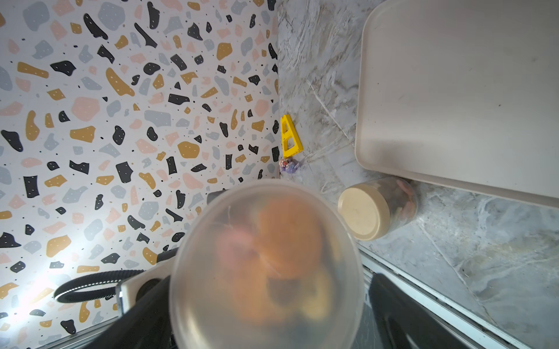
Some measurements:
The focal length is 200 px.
1. From the tips of the fingers, how far is it to the beige lid at [366, 211] in centimetres? Just the number.
24.1
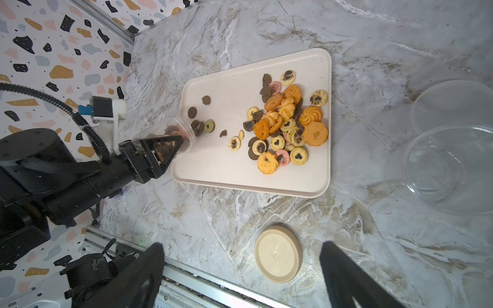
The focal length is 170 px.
2. From the tips of the fingers, how far is it to the lid in centimetres? Just the number.
23.7
